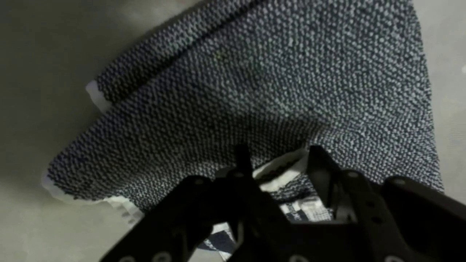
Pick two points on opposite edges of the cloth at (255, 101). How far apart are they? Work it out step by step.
Actual span ≈ 19.7 cm
Edges: (103, 114), (429, 87)
Span in pixels = √((429 − 103)² + (114 − 87)²) = 327 px
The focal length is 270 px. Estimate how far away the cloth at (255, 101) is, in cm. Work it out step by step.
Distance = focal length × actual span ÷ span in pixels = 270 × 19.7 ÷ 327 = 16.3 cm
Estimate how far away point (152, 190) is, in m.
0.19
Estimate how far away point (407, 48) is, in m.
0.15
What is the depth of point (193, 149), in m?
0.17
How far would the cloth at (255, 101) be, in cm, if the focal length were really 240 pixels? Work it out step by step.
Distance = focal length × actual span ÷ span in pixels = 240 × 19.7 ÷ 327 = 14.5 cm
